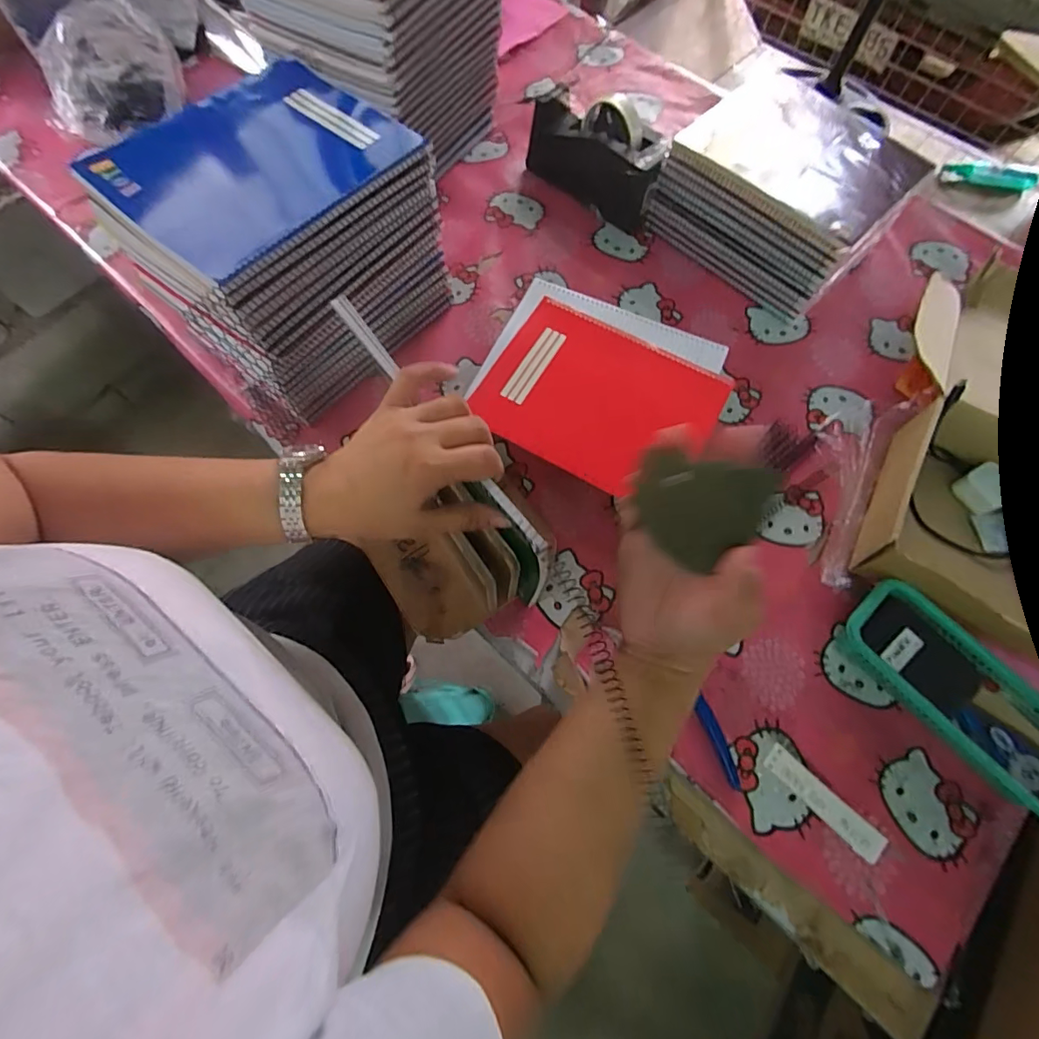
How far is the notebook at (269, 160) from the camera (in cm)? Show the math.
Endpoints: (153, 262), (367, 104)
Actual size ~ 25.1 cm
Apparent size = sqrt((367 - 153)**2 + (262 - 104)**2) = 266 px
Focal length ~ 490 px
Distance from the camera = focal length * actual size / apparent size = 490 * 25.1 / 266 = 46.2 cm
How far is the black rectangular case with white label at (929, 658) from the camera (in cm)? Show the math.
Endpoints: (872, 613), (971, 703)
Actual size ~ 12.3 cm
Apparent size = sqrt((971 - 872)**2 + (703 - 613)**2) = 134 px
Distance from the camera = focal length * actual size / apparent size = 490 * 12.3 / 134 = 45.0 cm
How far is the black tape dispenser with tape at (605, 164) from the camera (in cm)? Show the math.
Endpoints: (529, 134), (656, 180)
Actual size ~ 18.4 cm
Apparent size = sqrt((656 - 529)**2 + (180 - 134)**2) = 135 px
Distance from the camera = focal length * actual size / apparent size = 490 * 18.4 / 135 = 66.8 cm
